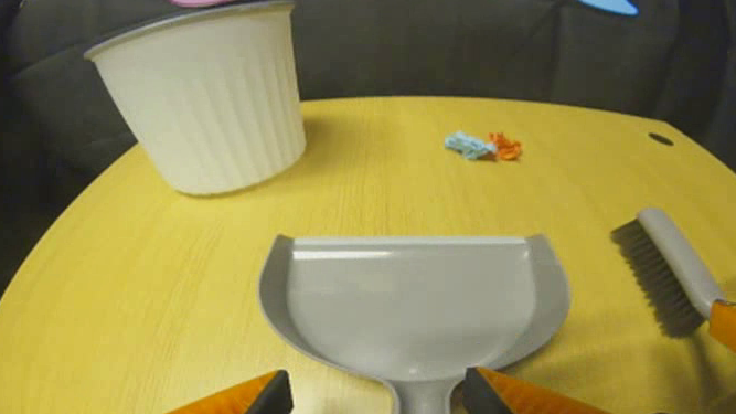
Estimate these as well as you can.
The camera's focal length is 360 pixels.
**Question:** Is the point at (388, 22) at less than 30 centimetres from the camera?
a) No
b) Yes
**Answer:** a) No

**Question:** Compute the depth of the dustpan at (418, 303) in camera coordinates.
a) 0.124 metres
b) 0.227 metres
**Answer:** b) 0.227 metres

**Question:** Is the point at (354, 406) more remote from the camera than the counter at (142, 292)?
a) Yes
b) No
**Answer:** b) No

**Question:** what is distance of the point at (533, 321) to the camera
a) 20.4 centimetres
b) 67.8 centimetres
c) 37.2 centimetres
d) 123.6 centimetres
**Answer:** a) 20.4 centimetres

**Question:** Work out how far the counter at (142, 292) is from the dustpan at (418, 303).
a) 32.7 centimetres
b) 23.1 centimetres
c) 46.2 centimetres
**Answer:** b) 23.1 centimetres

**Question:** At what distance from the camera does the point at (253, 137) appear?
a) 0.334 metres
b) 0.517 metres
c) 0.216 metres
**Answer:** a) 0.334 metres

